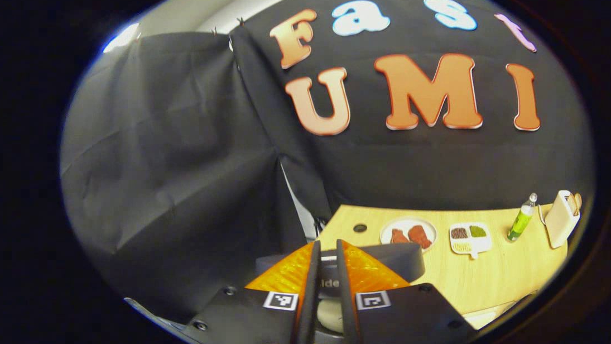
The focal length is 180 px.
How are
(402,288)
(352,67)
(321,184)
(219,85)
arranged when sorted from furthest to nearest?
(321,184), (219,85), (352,67), (402,288)

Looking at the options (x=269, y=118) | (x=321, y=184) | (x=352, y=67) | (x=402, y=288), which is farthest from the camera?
(x=321, y=184)

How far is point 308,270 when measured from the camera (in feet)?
0.322

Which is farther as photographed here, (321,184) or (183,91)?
(321,184)

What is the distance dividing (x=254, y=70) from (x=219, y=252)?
3.705 feet

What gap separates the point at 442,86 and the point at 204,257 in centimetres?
119.3

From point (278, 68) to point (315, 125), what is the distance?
0.408 meters

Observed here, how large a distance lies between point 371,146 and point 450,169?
336 millimetres

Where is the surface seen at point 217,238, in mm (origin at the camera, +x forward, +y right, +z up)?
(710, -420, -350)

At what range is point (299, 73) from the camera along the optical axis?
0.720 metres

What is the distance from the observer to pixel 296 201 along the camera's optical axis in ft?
4.125

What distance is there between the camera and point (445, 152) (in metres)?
0.477

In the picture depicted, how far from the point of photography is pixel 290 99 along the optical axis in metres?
0.875

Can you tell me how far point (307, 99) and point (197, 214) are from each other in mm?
762

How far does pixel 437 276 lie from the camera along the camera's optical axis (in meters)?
0.316

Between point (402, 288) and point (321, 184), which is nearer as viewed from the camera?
point (402, 288)

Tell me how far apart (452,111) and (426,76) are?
0.154 m

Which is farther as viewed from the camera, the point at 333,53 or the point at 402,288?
the point at 333,53

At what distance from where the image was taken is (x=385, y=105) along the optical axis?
55.4cm

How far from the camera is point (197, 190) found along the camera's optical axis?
25.60 inches

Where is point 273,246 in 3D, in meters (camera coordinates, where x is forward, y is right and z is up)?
(1.075, -0.225, -0.557)

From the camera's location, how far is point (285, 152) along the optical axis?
1087 millimetres

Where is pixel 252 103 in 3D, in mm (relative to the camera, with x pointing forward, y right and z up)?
(965, -327, 464)
